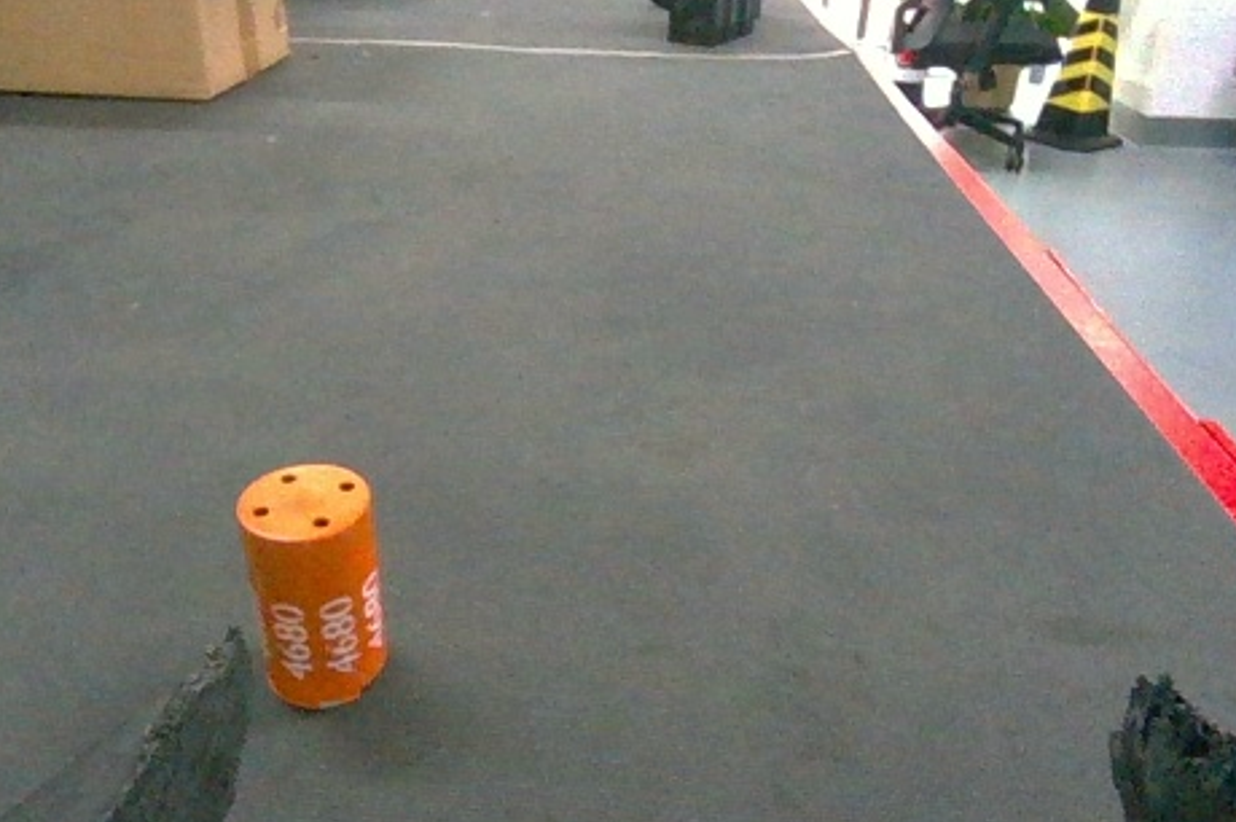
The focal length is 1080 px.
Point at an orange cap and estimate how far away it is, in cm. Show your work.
Pixel: (315, 581)
Endpoints: (296, 467), (343, 704)
Apparent size = sqrt((343 - 296)^2 + (704 - 467)^2) = 242 px
True size: about 8.9 cm
Depth = focal length * true size / apparent size = 1080 * 8.9 / 242 = 39.7 cm
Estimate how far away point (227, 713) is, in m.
0.097
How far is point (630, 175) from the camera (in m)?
0.984
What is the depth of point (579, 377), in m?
0.634
